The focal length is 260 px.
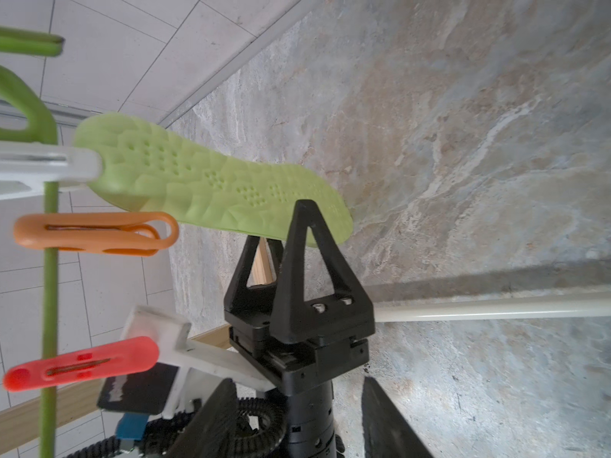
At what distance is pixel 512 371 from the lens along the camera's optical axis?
206mm

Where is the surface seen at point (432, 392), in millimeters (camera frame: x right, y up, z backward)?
(123, -148, -245)

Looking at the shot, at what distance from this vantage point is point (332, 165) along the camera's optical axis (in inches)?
11.97

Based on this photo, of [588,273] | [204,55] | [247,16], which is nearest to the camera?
[588,273]

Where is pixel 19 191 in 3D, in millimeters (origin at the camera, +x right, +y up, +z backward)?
(-129, 16, -110)

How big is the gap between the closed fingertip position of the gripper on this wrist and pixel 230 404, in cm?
2.5

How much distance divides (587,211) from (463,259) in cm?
7.7

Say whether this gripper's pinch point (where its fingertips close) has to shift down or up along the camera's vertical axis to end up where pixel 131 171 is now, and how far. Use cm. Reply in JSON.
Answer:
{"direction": "up", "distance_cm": 8.2}

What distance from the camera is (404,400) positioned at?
10.37 inches

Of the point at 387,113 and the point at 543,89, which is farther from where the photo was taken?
the point at 387,113

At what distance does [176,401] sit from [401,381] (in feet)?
0.723

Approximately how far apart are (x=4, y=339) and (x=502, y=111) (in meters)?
0.815

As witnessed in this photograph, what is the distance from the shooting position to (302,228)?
0.154 m

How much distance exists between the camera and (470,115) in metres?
0.217

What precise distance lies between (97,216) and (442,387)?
294 millimetres

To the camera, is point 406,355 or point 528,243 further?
point 406,355

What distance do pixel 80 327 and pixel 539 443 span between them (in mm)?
764

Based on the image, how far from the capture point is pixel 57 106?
1.606 ft

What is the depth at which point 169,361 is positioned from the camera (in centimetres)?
14.3

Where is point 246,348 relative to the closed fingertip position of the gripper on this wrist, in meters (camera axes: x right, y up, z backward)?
(-0.036, -0.020, -0.074)

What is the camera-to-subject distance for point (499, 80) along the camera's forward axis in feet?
0.671

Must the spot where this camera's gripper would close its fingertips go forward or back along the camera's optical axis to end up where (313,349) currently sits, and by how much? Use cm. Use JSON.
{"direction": "forward", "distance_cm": 5.1}

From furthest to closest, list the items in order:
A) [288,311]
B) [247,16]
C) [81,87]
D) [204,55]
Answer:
[81,87]
[204,55]
[247,16]
[288,311]

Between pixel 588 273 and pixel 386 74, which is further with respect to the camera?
pixel 386 74

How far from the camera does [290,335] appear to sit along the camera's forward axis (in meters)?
0.132

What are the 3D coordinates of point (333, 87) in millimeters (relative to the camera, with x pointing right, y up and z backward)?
(31, 147, -297)

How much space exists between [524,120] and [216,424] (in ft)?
0.838
